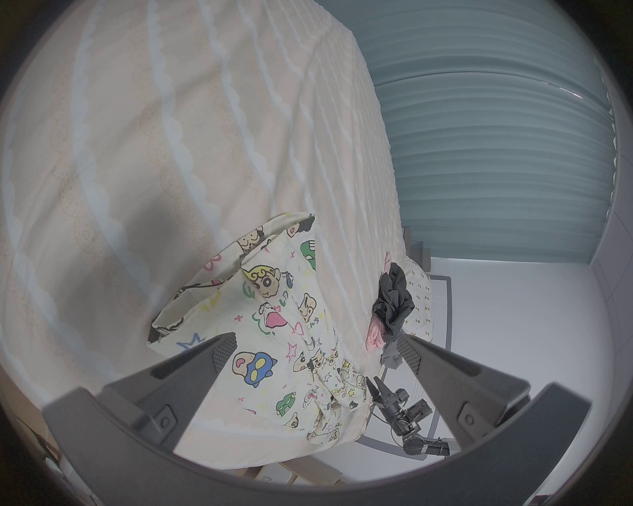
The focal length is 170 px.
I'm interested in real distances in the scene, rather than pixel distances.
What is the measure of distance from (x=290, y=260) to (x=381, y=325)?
549 mm

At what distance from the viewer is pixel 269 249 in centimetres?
16.9

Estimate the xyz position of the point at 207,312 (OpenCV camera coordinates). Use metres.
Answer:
(-0.085, 0.047, 0.117)

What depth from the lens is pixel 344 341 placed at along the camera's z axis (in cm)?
38.4

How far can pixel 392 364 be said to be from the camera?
2.906 ft

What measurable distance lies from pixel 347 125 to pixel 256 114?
0.984 feet

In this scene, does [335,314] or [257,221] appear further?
[335,314]

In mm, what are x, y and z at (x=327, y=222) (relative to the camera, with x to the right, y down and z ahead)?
(23, -56, 311)

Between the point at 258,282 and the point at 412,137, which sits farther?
the point at 412,137

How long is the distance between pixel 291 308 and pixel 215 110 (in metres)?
0.23

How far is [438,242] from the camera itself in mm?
1571

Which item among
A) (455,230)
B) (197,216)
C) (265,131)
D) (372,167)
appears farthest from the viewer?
(455,230)

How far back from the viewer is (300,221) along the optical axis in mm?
206

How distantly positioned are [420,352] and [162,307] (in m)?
0.18

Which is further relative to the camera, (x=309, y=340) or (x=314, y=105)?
(x=314, y=105)

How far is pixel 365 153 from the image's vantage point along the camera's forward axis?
19.65 inches

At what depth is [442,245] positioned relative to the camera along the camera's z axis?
1.55 m

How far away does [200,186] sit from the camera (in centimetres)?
12.8

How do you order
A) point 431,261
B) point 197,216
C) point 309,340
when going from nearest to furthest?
point 197,216, point 309,340, point 431,261

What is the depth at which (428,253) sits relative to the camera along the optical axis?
1.64 metres

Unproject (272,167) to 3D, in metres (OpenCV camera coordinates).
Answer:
(-0.051, -0.101, 0.186)

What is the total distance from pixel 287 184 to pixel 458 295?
1713mm

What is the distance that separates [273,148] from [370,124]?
61.8 centimetres
